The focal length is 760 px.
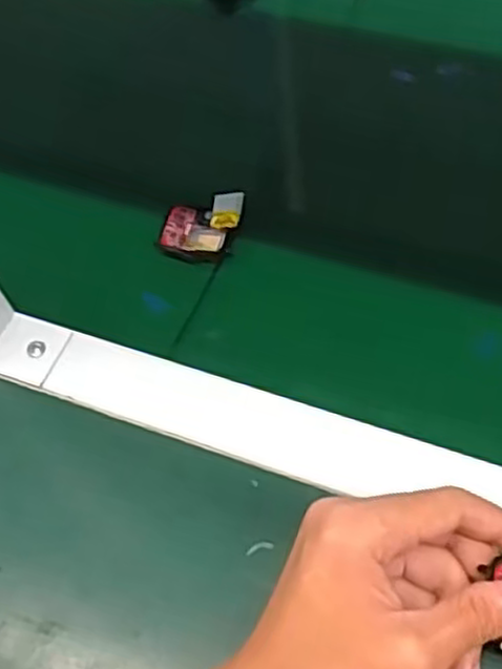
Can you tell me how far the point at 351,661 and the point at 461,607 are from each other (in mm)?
50

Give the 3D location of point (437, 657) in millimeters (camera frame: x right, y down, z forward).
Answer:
(68, 118, 277)

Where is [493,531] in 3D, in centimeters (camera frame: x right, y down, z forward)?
(9.8, 8.0, 30.5)

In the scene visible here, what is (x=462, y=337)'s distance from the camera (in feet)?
1.41

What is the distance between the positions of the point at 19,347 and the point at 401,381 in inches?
8.61

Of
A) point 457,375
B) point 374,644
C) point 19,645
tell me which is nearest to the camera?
point 374,644

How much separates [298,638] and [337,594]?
2.2 centimetres

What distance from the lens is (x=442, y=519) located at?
29.8cm

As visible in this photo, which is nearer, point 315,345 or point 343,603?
point 343,603

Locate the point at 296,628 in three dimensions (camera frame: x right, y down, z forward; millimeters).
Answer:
(18, 112, 290)

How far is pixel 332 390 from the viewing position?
0.43 metres

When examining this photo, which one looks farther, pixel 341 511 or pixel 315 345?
pixel 315 345

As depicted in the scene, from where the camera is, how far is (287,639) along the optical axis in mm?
290

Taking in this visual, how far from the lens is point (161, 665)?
13.78 inches

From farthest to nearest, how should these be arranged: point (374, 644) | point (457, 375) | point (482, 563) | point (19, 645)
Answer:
point (457, 375) > point (19, 645) > point (482, 563) > point (374, 644)

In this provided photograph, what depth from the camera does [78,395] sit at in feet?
1.39

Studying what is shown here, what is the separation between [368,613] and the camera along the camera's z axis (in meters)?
0.28

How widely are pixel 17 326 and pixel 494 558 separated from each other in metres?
0.29

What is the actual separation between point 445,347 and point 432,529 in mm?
152

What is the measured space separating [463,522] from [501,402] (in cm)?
12.5

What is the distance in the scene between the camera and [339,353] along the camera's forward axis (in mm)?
435

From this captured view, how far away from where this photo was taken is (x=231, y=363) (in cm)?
43.6

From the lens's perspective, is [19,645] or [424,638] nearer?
[424,638]
